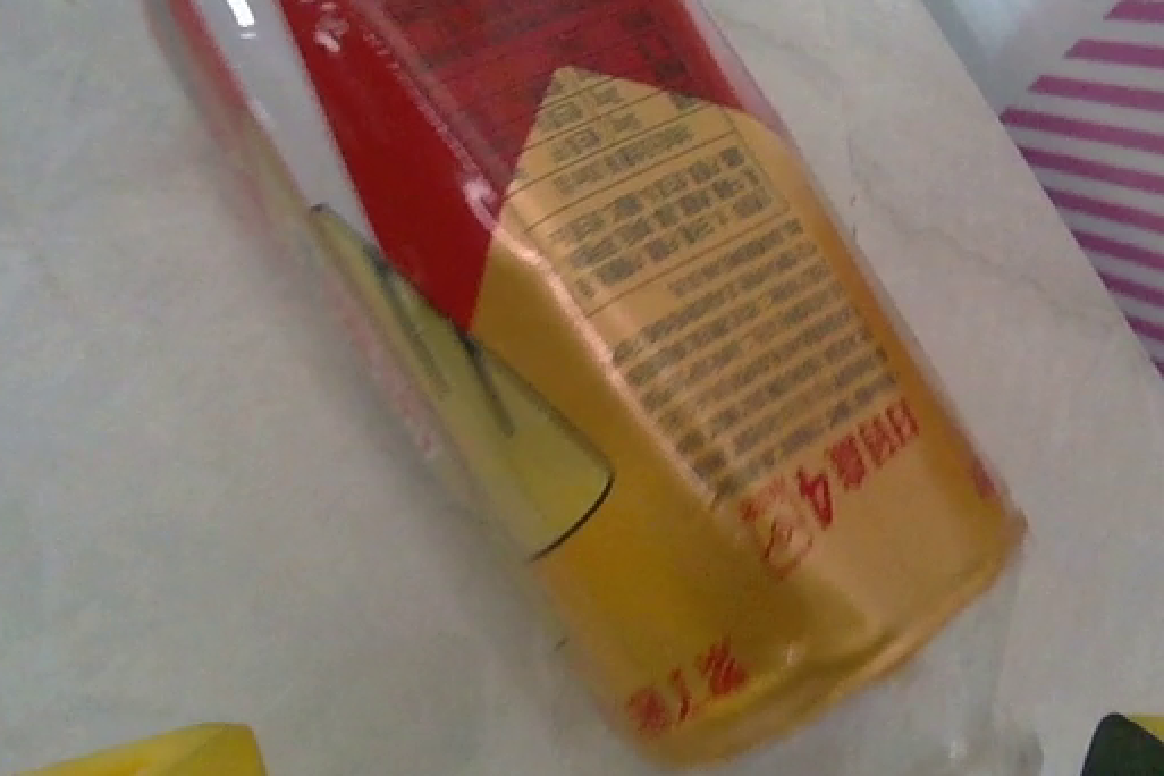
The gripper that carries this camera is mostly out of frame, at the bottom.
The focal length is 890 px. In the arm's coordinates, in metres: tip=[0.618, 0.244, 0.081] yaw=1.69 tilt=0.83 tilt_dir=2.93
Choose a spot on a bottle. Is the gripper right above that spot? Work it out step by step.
Bottle: pixel (629, 341)
Going straight down, the gripper lands at: (626, 763)
Gap right in the image ~ -0.007 m
Gap up in the image ~ 0.046 m
Image right, in the arm's axes = (cos(yaw), sin(yaw)) = (cos(1.69), sin(1.69)) = (-0.119, 0.993)
Image up, in the arm's axes = (-sin(yaw), cos(yaw)) = (-0.993, -0.119)
Move = gap right * image right + gap up * image up = -0.007 * (-0.119, 0.993) + 0.046 * (-0.993, -0.119) = (-0.045, -0.012) m
Target = tip + move = (0.618, 0.244) + (-0.045, -0.012) = (0.573, 0.232) m
Length of the move = sqrt((-0.045)**2 + (-0.012)**2) = 0.047 m
Lined up (within 0.02 m)? 0.047 >= 0.02, so no
